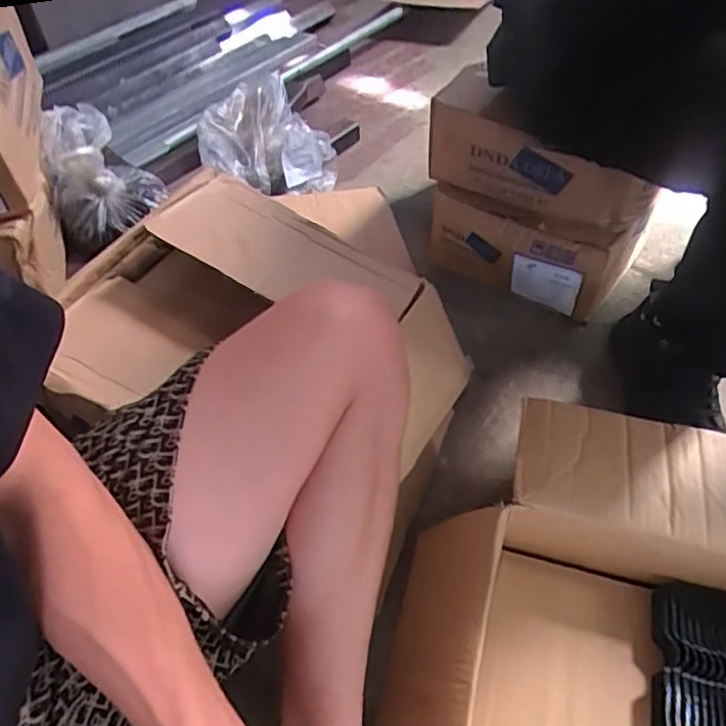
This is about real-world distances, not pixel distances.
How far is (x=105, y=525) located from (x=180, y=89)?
1.051 metres

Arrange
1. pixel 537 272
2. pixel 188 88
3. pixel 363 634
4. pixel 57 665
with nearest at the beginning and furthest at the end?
pixel 57 665, pixel 363 634, pixel 537 272, pixel 188 88

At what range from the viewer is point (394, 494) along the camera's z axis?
476 mm

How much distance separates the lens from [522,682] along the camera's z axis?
0.568 meters

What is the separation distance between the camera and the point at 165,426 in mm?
443

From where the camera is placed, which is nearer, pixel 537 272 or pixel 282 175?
pixel 537 272

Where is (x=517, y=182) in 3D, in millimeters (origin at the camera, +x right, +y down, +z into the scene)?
(221, -257, 866)

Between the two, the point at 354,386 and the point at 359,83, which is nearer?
the point at 354,386

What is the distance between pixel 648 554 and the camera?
0.589m

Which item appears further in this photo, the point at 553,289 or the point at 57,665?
the point at 553,289

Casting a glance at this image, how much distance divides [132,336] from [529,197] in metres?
0.588

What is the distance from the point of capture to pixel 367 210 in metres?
1.052

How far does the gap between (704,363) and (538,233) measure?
0.280 metres

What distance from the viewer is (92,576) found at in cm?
36.8

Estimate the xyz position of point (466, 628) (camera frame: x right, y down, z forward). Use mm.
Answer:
(90, 230, 527)

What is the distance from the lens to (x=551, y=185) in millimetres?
862

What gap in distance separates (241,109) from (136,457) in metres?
0.824

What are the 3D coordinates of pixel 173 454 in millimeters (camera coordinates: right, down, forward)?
(-135, 65, 434)

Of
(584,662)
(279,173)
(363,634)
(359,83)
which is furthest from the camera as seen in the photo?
(359,83)

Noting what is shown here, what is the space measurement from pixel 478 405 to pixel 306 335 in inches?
17.48

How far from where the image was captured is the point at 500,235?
35.15 inches

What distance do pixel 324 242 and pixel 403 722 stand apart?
47.0 cm

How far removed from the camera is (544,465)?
2.015ft
